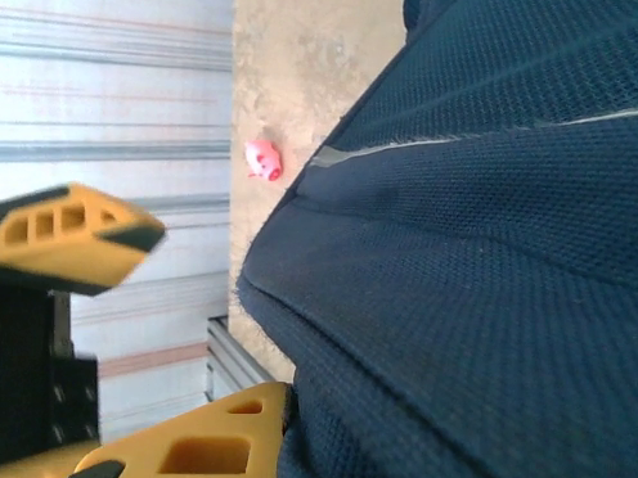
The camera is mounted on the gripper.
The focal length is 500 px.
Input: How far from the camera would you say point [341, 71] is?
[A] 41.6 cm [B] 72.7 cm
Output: A
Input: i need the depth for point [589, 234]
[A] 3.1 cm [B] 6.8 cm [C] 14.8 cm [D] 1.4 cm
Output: B
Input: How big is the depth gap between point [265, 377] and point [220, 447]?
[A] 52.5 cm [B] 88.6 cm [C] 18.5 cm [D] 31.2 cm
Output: A
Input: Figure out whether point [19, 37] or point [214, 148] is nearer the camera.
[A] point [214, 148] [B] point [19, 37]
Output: B
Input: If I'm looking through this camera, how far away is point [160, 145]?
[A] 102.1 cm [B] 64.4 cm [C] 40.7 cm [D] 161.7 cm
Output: B
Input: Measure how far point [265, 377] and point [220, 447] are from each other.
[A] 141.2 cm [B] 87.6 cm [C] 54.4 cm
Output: C
